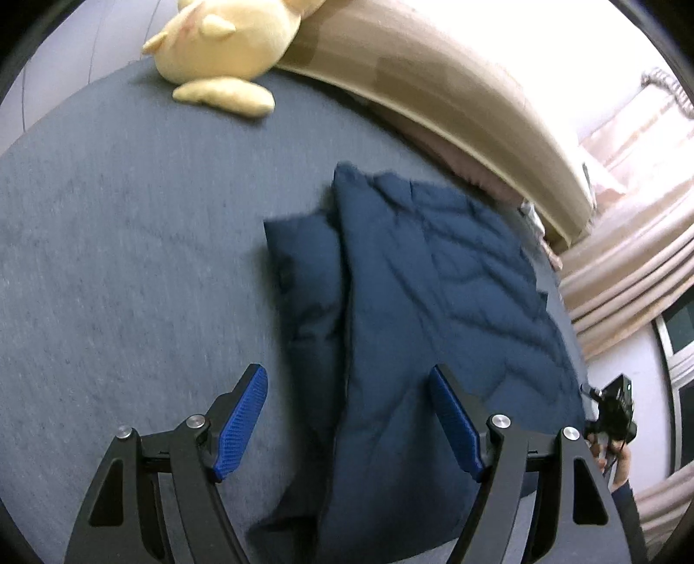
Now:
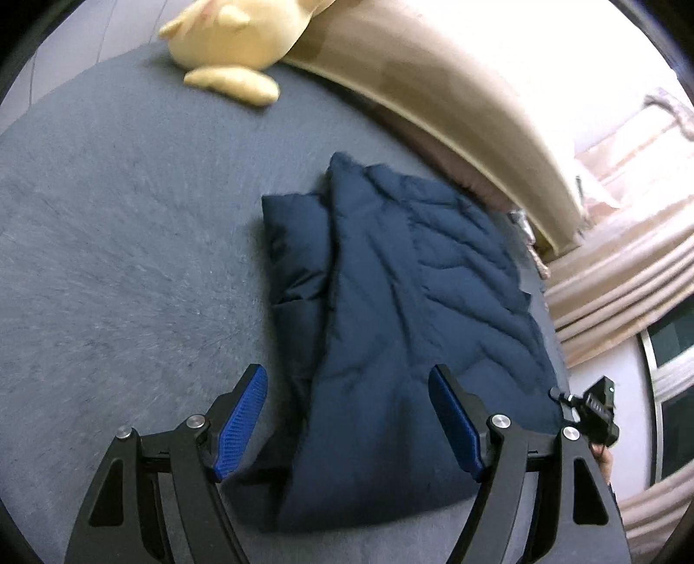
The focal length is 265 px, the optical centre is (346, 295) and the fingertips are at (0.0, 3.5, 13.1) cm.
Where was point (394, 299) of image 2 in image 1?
[416, 324]
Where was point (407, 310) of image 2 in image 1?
[431, 336]
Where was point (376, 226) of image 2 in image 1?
[390, 243]
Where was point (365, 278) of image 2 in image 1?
[384, 305]
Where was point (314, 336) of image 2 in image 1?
[334, 380]
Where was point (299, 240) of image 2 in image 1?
[308, 268]
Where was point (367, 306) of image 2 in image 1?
[388, 341]
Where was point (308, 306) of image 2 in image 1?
[325, 346]
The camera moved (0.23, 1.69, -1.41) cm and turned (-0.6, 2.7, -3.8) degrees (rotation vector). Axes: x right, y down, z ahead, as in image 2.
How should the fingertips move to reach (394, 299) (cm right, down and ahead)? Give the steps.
In image 1: (416, 324)
Lens distortion: small
Without the rotation = (416, 324) rotated by (0.6, -2.7, 3.8) degrees = (401, 325)
Disparity in y = 325 - 299 = 26 px
Pixels from centre = 325 - 295 = 30 px
Depth = (focal length * move down - pixels from centre * move ahead) / disparity = (265 * 1.69 - 30 * (-1.41)) / 26 = (447.85 - (-42.3)) / 26 = 490.15 / 26 = 18.9 cm
Right of the camera = (x - centre x) * depth / focal length = (394 - 346) * 18.9 / 265 = 3.4 cm
Down from the camera = (y - centre y) * depth / focal length = (299 - 295) * 18.9 / 265 = 0.3 cm
From the fingertips = (right, down, depth) - fingertips = (3.4, 0.3, 18.9) - (0.0, 3.5, 13.1) = (3.4, -3.2, 5.8) cm
Between the fingers? no
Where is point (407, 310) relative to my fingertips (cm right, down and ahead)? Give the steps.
In image 1: (431, 336)
Lens distortion: small
Without the rotation = (431, 336) rotated by (0.6, -2.7, 3.8) degrees = (415, 338)
Disparity in y = 338 - 310 = 28 px
Pixels from centre = 338 - 295 = 43 px
Depth = (focal length * move down - pixels from centre * move ahead) / disparity = (265 * 1.69 - 43 * (-1.41)) / 28 = (447.85 - (-60.63)) / 28 = 508.48 / 28 = 18.2 cm
Right of the camera = (x - centre x) * depth / focal length = (407 - 346) * 18.2 / 265 = 4.2 cm
Down from the camera = (y - centre y) * depth / focal length = (310 - 295) * 18.2 / 265 = 1.0 cm
From the fingertips = (right, down, depth) - fingertips = (4.2, 1.0, 18.2) - (0.0, 3.5, 13.1) = (4.2, -2.5, 5.1) cm
Between the fingers? no
